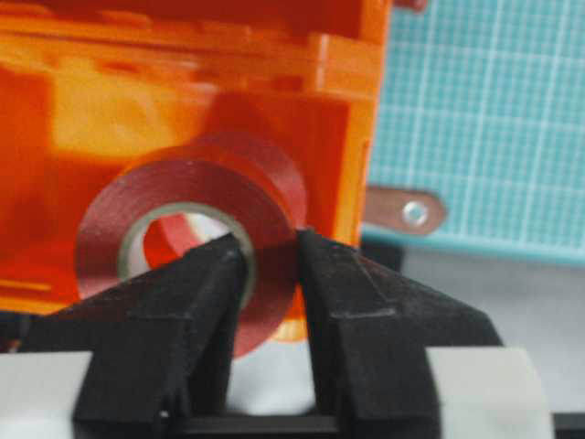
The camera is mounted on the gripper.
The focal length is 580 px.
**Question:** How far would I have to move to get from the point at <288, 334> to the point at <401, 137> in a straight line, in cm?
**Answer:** Somewhere around 30.3 cm.

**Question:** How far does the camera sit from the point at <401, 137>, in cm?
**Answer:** Depth: 49.3 cm.

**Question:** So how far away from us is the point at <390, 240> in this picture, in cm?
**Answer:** The camera is 51.6 cm from the point at <390, 240>.

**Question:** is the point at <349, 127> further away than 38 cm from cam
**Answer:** No

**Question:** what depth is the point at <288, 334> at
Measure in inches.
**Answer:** 9.1 in from the camera.

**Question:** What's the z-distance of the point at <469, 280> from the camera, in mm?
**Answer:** 514 mm, roughly.

